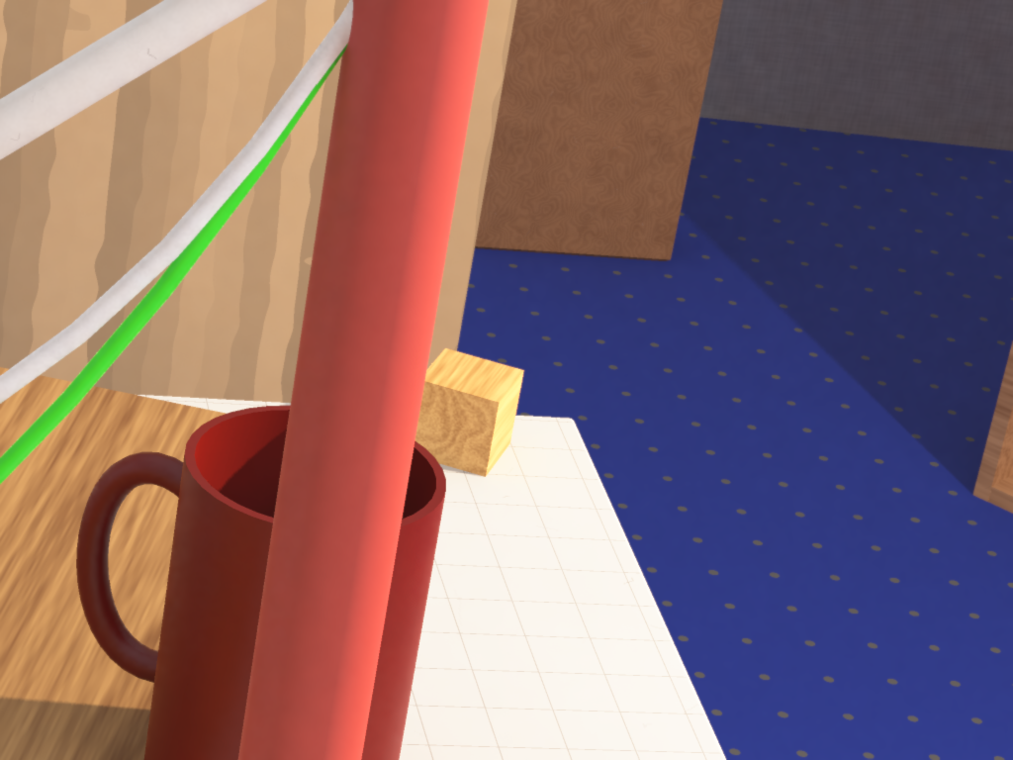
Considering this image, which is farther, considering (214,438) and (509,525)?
(509,525)

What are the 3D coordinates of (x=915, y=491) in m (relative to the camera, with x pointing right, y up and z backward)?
(0.358, -0.097, -2.729)

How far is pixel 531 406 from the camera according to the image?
275.7cm

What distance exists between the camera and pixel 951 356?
300.0cm

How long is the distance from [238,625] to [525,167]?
212.6 cm

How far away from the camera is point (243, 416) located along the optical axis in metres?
0.949

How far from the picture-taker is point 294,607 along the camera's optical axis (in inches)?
24.43

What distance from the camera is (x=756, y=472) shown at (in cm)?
271.2

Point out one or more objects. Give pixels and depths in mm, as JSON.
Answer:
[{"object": "cube", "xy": [468, 411], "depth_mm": 1177}]

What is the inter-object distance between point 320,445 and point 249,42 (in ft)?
2.680

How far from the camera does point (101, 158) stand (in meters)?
1.413

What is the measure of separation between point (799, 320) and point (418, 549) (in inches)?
83.91

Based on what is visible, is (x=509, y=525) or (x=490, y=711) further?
(x=509, y=525)

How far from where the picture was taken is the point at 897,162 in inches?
135.75

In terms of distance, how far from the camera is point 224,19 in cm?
56.6

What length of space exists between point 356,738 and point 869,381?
2.311m

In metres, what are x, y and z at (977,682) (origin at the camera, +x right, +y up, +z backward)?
(0.370, -0.237, -2.447)

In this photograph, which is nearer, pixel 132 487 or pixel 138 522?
pixel 132 487
